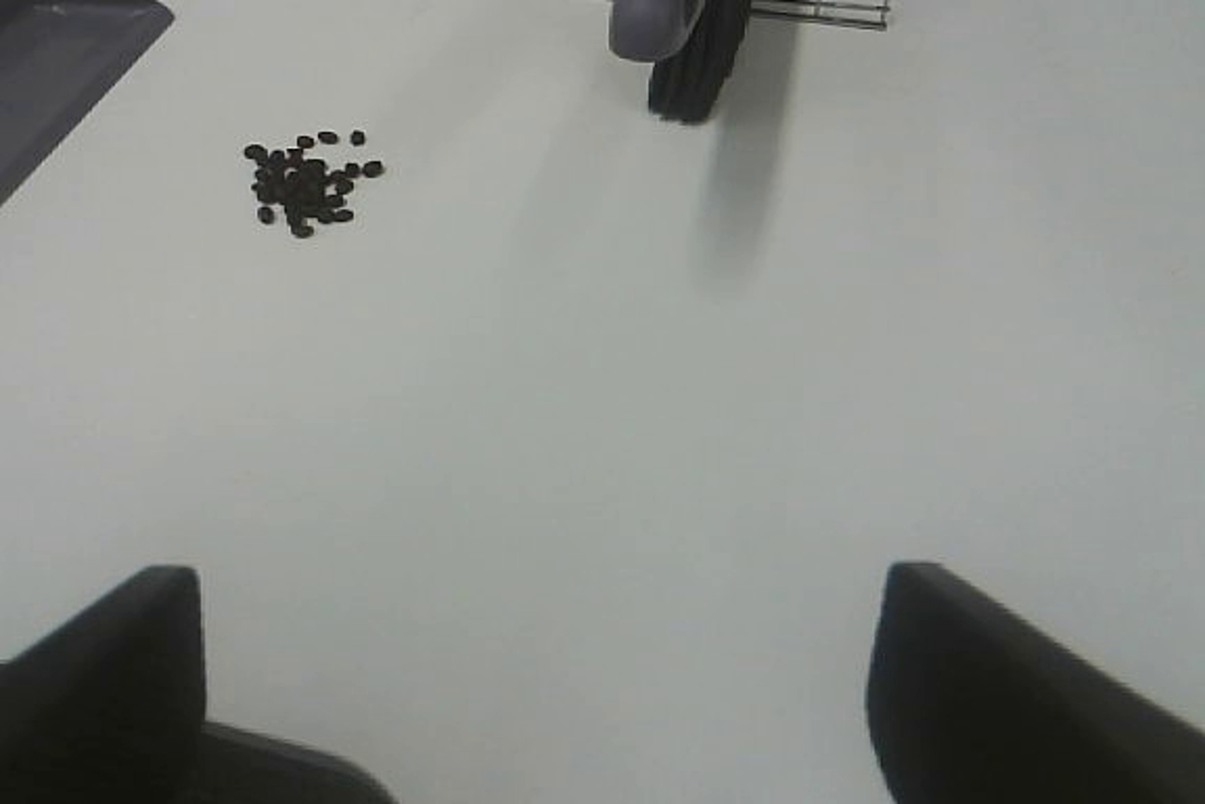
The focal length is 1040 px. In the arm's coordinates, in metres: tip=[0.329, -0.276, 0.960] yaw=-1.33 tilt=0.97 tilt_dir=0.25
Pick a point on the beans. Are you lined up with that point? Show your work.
Beans: at (302, 189)
Where the gripper would land if lowered vertically: below the picture
Gap right in the picture: about -0.110 m
Gap up in the picture: about 0.323 m
Picture right, in the arm's axes = (cos(yaw), sin(yaw)) = (cos(-1.33), sin(-1.33)) = (0.238, -0.971)
Picture up, in the arm's axes = (-sin(yaw), cos(yaw)) = (0.971, 0.238)
Move = gap right * picture right + gap up * picture up = -0.110 * (0.238, -0.971) + 0.323 * (0.971, 0.238) = (0.287, 0.184) m
Goal = tip + move = (0.329, -0.276) + (0.287, 0.184) = (0.616, -0.092) m
Length of the move = sqrt(0.287^2 + 0.184^2) = 0.341 m
Lined up (within 0.02 m)? 0.341 >= 0.02, so no
